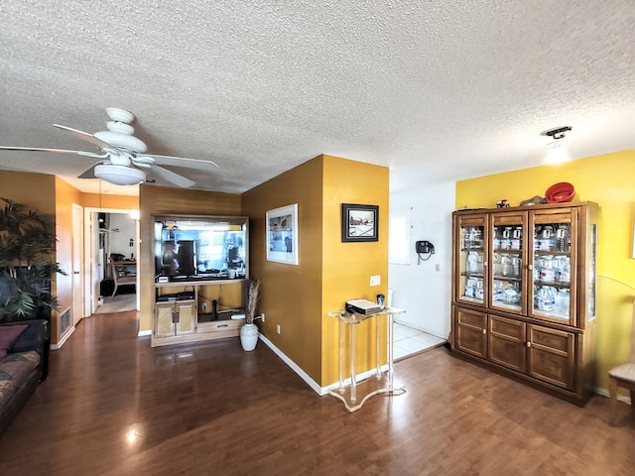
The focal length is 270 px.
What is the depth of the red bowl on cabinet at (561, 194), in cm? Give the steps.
Edge pixels: (545, 192), (575, 192)
Actual span ≈ 32.7 cm
Span in the image = 575 - 545 = 30 px
Distance = focal length * actual span / span in the image = 270 * 32.7 / 30 = 294.3 cm
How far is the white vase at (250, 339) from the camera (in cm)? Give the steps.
Edge pixels: (249, 323), (249, 351)
Actual span ≈ 39.5 cm
Span in the image = 351 - 323 = 28 px
Distance = focal length * actual span / span in the image = 270 * 39.5 / 28 = 380.9 cm
